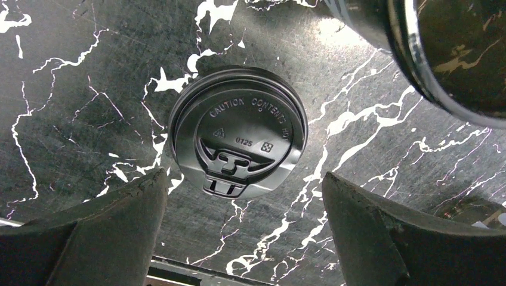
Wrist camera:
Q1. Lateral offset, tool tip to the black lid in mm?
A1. Left by 4 mm

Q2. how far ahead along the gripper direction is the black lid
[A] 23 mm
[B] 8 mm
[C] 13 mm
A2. [A] 23 mm

